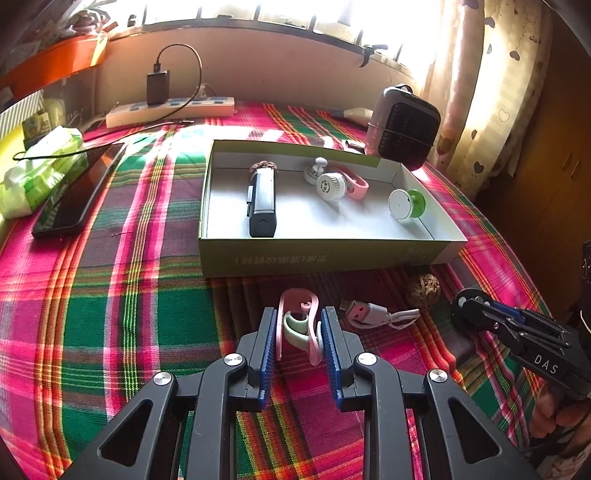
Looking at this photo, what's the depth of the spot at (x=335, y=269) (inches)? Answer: That's 6.7 inches.
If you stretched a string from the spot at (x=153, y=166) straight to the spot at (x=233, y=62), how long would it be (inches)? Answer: I'd say 15.9 inches.
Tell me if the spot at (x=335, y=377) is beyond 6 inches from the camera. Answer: Nope.
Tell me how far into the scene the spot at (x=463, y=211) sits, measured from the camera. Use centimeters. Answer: About 33.9 centimeters.
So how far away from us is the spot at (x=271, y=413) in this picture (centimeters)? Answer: I'd estimate 9.8 centimeters.
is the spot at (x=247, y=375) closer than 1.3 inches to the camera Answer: Nope.
